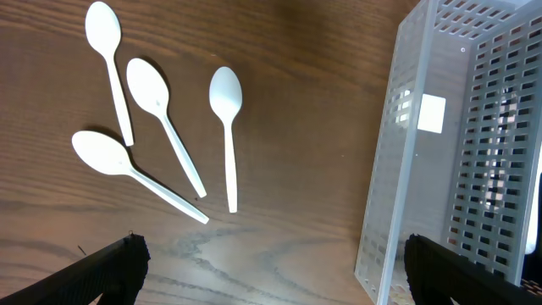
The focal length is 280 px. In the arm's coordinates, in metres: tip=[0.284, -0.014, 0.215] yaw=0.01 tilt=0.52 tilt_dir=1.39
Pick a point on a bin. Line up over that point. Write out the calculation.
Bin: at (440, 161)
Spot straight below the gripper: (250, 192)
Gap right in the picture ~ 0.235 m
Gap up in the picture ~ 0.040 m
Picture right, in the arm's axes = (cos(yaw), sin(yaw)) = (cos(0.01), sin(0.01)) = (1.000, 0.010)
Picture up, in the arm's axes = (-sin(yaw), cos(yaw)) = (-0.010, 1.000)
Move = gap right * picture right + gap up * picture up = 0.235 * (1.000, 0.010) + 0.040 * (-0.010, 1.000) = (0.235, 0.042) m
Goal = tip + move = (0.284, -0.014) + (0.235, 0.042) = (0.519, 0.028) m
Distance to move = sqrt(0.235**2 + 0.042**2) = 0.239 m
Lined up before moving (within 0.02 m)? 0.239 >= 0.02, so no
